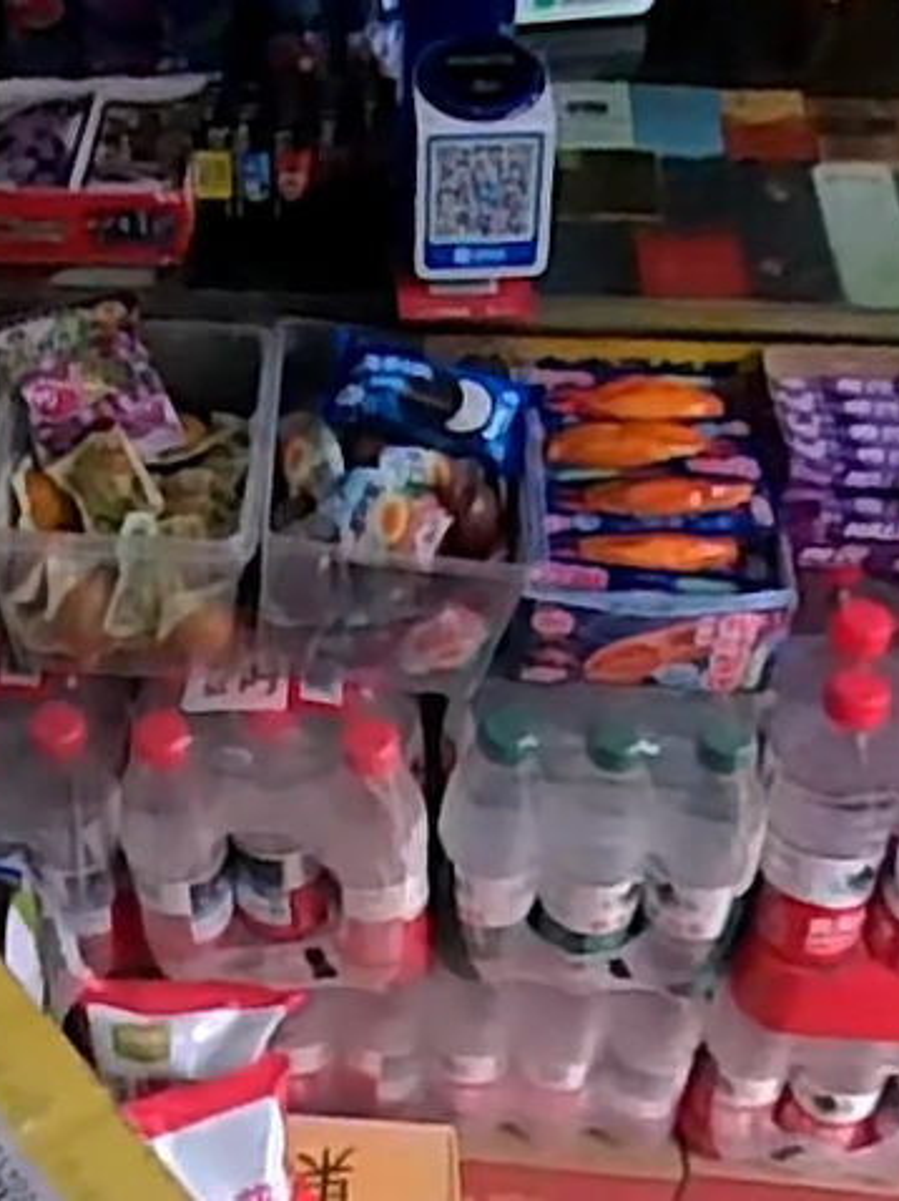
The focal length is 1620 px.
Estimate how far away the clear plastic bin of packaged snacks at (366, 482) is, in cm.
94.8
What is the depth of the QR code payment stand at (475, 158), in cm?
93.9
